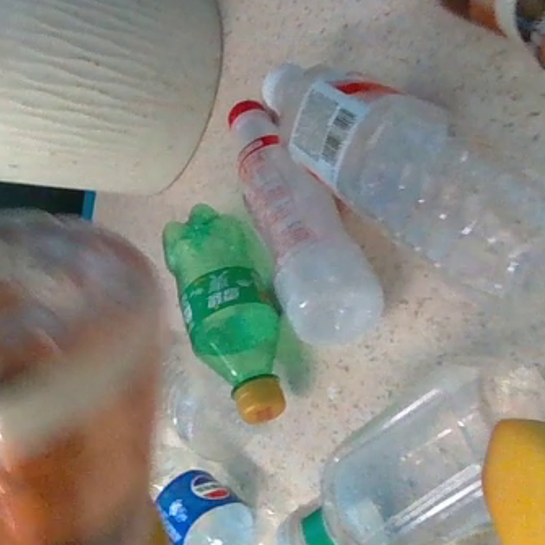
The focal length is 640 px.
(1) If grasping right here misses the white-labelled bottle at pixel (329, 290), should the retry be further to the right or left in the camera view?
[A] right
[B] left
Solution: [A]
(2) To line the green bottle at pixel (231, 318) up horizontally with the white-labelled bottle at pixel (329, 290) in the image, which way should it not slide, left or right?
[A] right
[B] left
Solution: [B]
